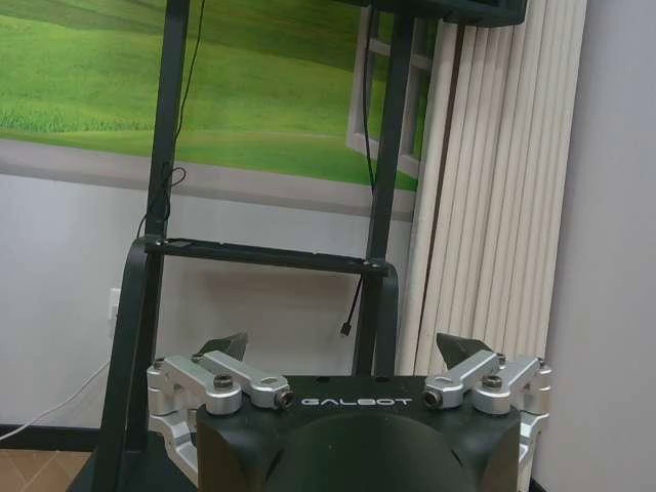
Input: 830 millimetres: is the spot at (426,37) farther than that from the camera?
Output: Yes
Input: Estimate how far from the lens the spot at (576,337) is. Measure in millimeters.
Output: 951 millimetres
Input: what is distance between the spot at (426,37) and the spot at (434,325)
Measure in millimeters.
Output: 755 millimetres
Input: How far back from the lens is the spot at (559,245) in millimeters?
Output: 1023 millimetres
